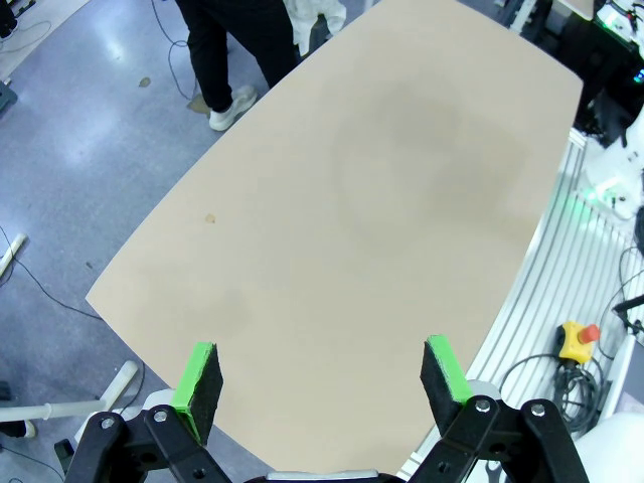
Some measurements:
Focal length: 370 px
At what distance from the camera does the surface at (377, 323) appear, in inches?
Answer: 22.2
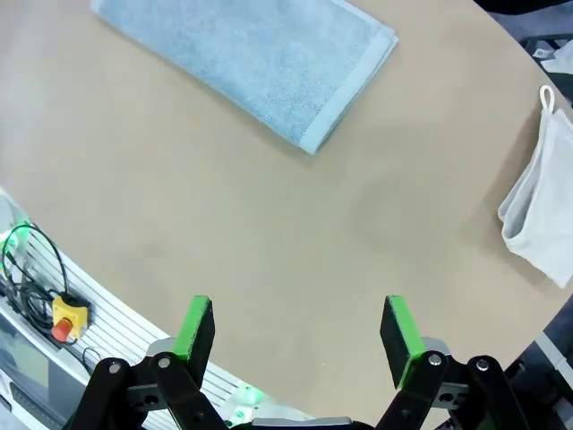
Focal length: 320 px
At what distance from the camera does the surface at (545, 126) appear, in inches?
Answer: 11.3
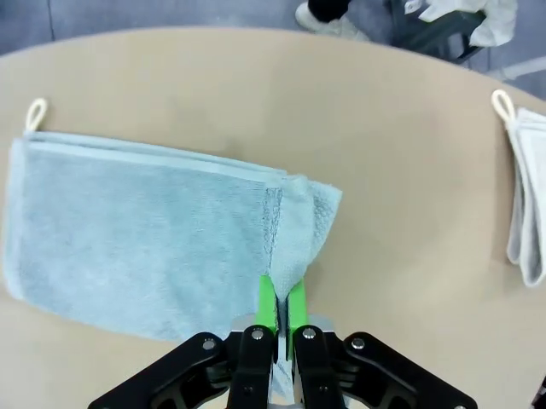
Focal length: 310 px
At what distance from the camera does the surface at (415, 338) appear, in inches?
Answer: 10.9
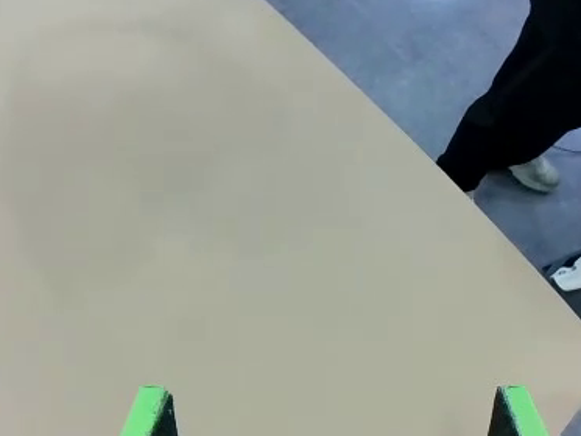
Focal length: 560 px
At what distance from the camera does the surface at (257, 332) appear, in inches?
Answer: 22.2
